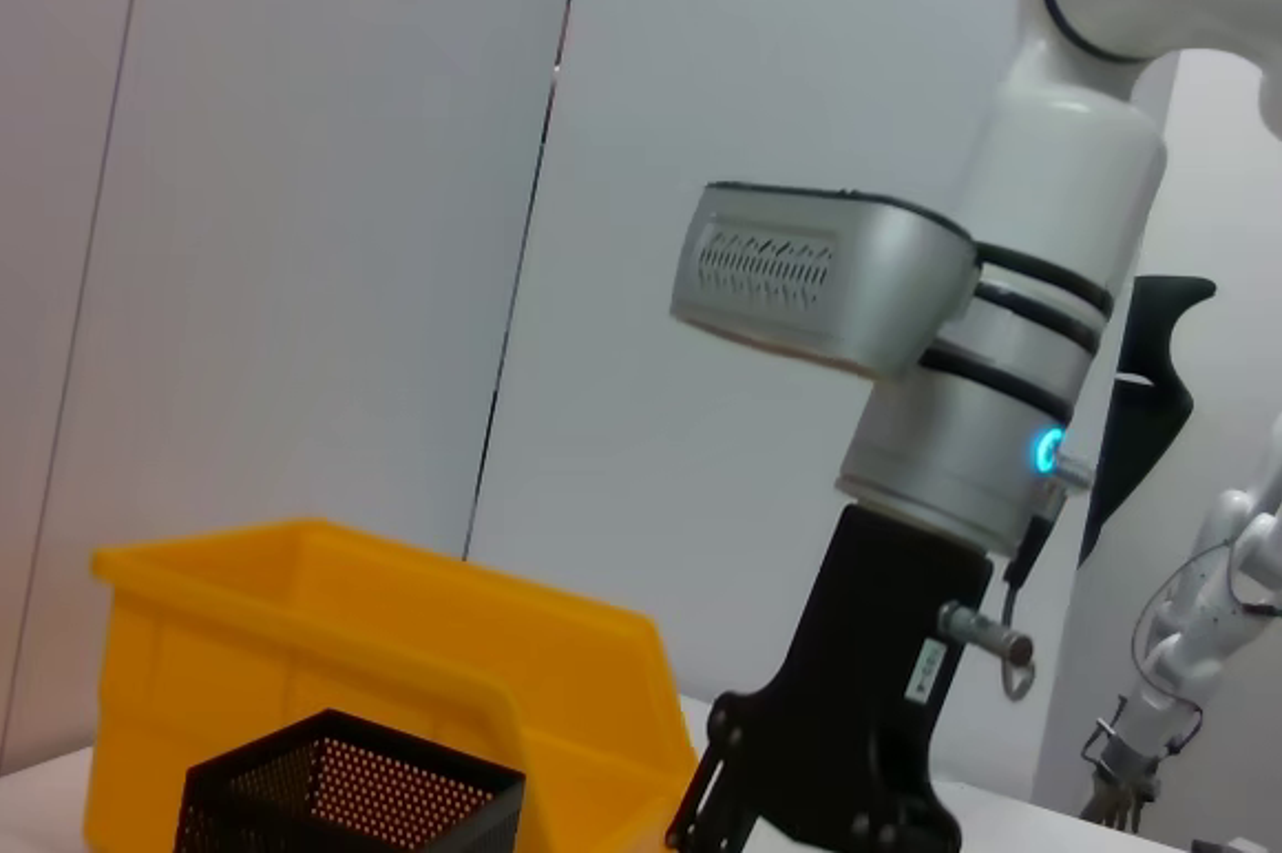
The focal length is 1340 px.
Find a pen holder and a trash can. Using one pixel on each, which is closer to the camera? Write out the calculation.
Pen holder: pixel (348, 787), depth ≈ 42.2 cm
Trash can: pixel (348, 644), depth ≈ 47.2 cm
Comparison: 42.2 < 47.2
Closer: pen holder
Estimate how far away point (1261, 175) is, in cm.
223.1
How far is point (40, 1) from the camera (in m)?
0.533
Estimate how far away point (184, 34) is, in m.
0.607
